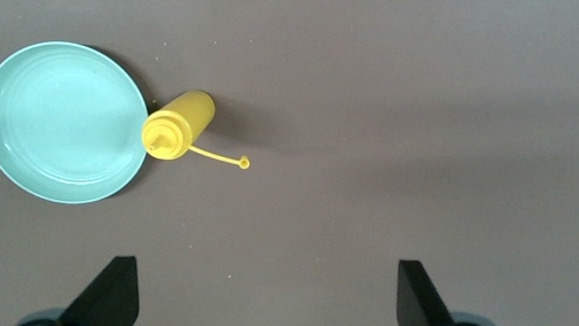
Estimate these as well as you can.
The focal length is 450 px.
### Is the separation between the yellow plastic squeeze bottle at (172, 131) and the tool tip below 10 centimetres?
No.

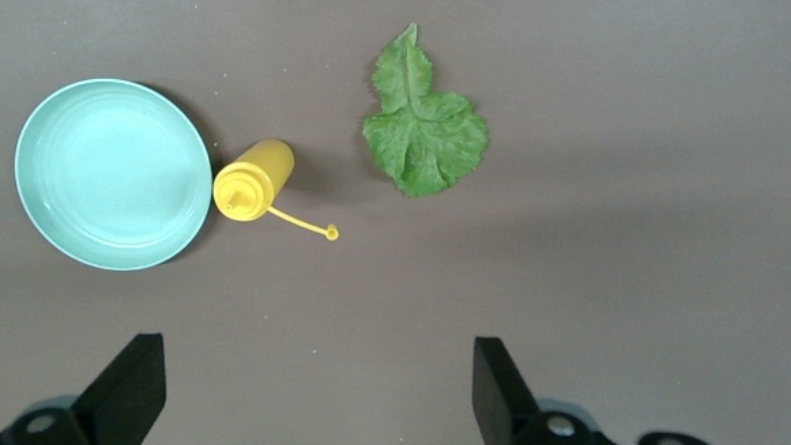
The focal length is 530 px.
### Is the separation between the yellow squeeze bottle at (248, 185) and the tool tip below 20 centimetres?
No.

